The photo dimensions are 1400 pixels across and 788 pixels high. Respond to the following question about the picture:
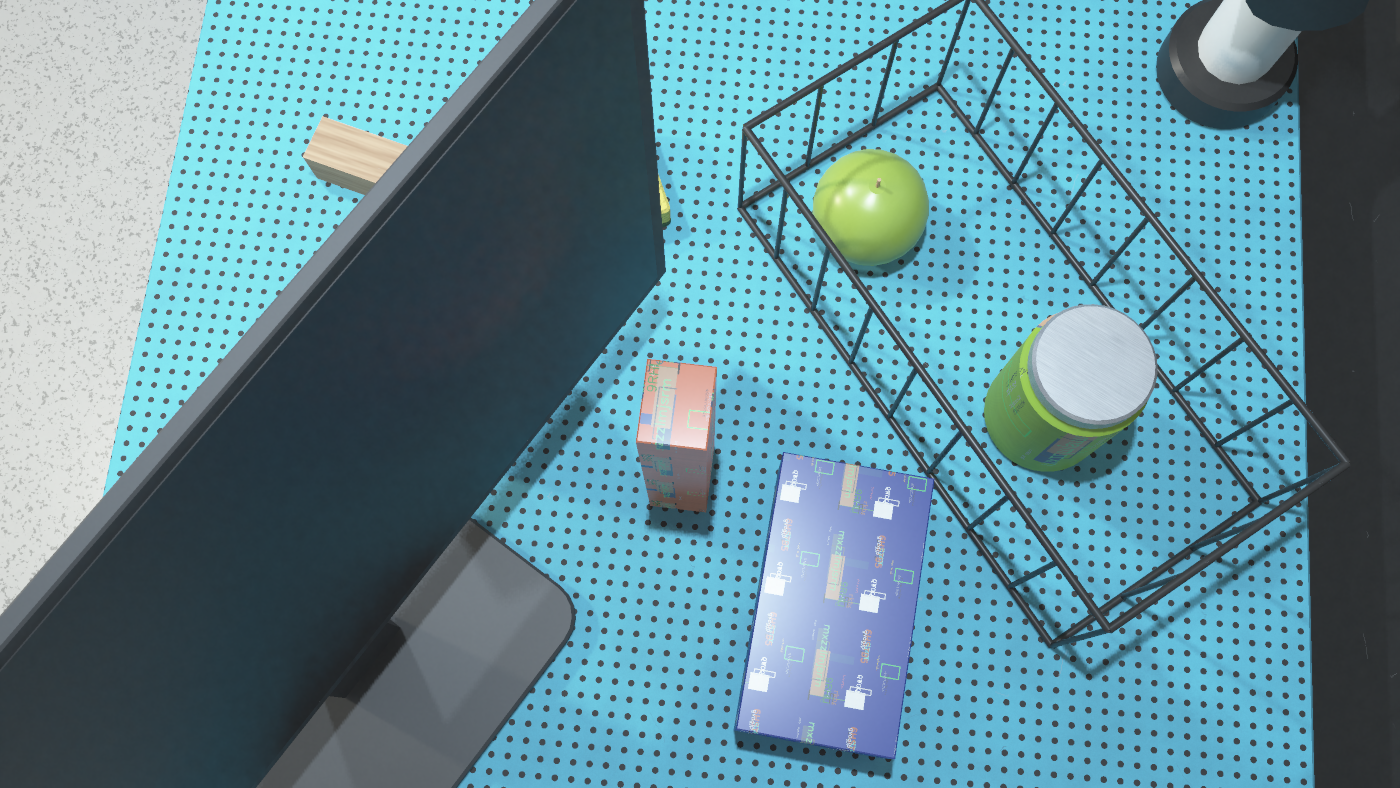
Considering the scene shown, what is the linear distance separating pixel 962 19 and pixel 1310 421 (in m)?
0.33

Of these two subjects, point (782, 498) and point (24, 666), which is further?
point (782, 498)

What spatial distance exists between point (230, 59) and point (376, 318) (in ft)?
1.86

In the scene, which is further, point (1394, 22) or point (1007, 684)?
point (1394, 22)

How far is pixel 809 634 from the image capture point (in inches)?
31.44

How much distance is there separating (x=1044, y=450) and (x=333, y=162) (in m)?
0.51

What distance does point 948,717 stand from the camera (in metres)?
0.85

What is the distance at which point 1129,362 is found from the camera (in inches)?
30.47

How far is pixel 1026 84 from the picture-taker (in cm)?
96.2

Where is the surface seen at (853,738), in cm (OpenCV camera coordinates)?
(9.0, 20.3, 78.3)

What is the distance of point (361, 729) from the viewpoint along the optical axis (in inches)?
33.02

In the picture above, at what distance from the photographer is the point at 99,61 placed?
1.85m

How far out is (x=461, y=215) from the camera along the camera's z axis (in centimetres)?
50.4

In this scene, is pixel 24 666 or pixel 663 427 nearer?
pixel 24 666

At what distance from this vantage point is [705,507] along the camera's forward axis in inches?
34.03

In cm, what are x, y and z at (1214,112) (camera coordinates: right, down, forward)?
(36.0, -19.7, 93.0)

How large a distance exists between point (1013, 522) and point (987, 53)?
344mm
